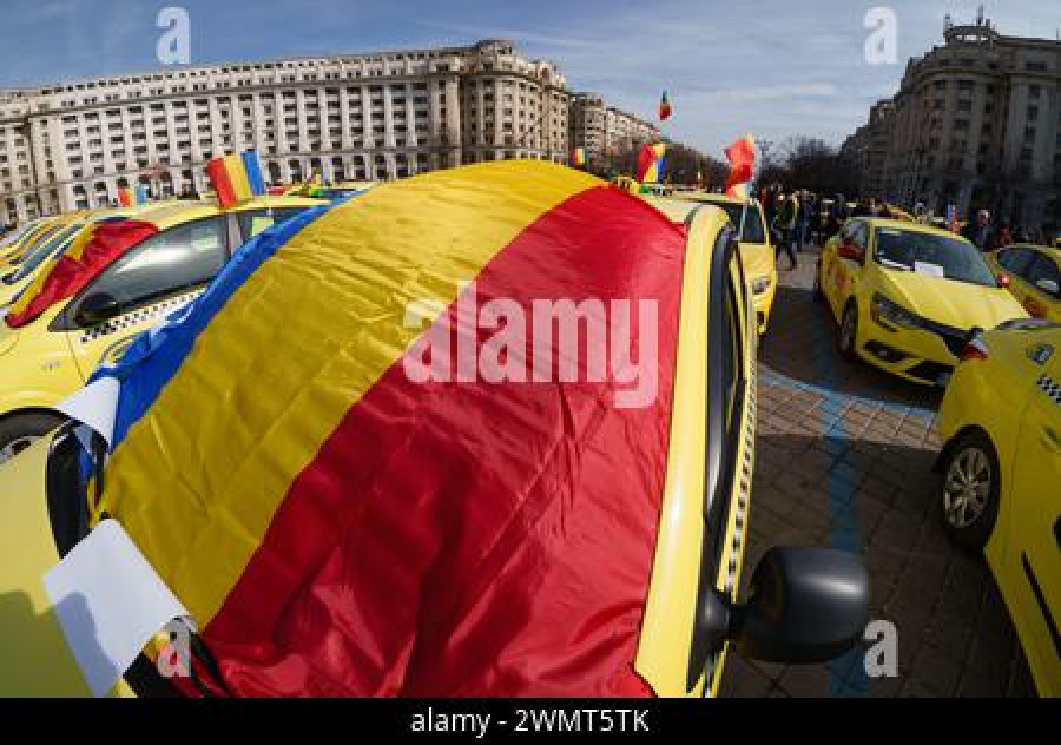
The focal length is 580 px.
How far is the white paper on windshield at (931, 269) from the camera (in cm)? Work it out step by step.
Edges: (913, 266), (944, 272)
Real size ≈ 35.5 cm
Size in pixels = √((944 − 913)² + (272 − 266)²) = 32 px
Depth = focal length × real size ÷ size in pixels = 580 × 35.5 ÷ 32 = 643.4 cm
